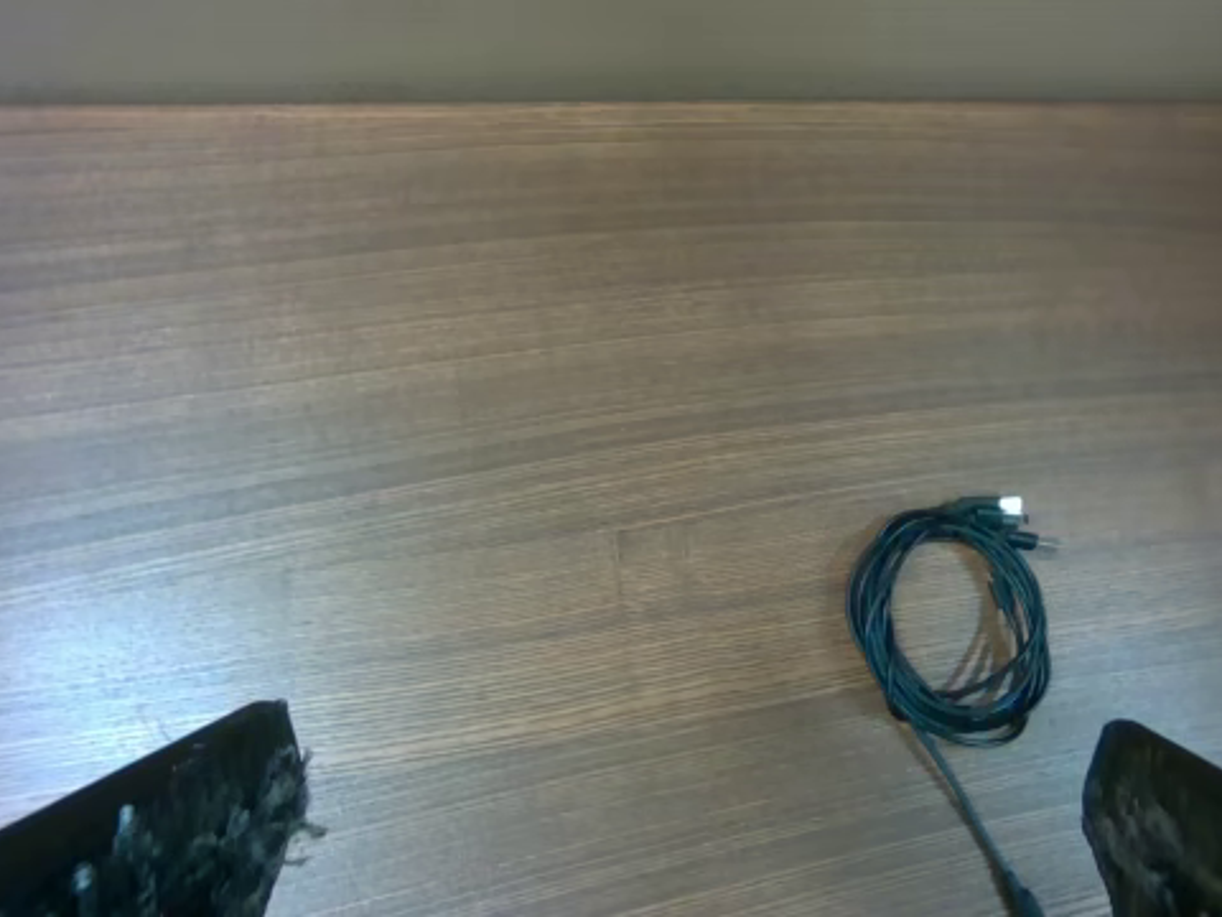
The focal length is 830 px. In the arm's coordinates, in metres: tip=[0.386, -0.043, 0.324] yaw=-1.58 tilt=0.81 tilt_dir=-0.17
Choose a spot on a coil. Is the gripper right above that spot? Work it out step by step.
Coil: pixel (864, 620)
Going straight down, the gripper lands at: (586, 753)
Offset right in the picture ≈ 0.142 m
Offset up in the picture ≈ 0.069 m
Picture right, in the arm's axes = (cos(yaw), sin(yaw)) = (cos(-1.58), sin(-1.58)) = (-0.009, -1.000)
Picture up, in the arm's axes = (-sin(yaw), cos(yaw)) = (1.000, -0.009)
Move = offset right × picture right + offset up × picture up = 0.142 × (-0.009, -1.000) + 0.069 × (1.000, -0.009) = (0.068, -0.143) m
Goal = tip + move = (0.386, -0.043) + (0.068, -0.143) = (0.454, -0.186) m
Length of the move = √(0.068² + (-0.143)²) = 0.158 m
Lined up (within 0.02 m)? 0.158 ≥ 0.02, so no
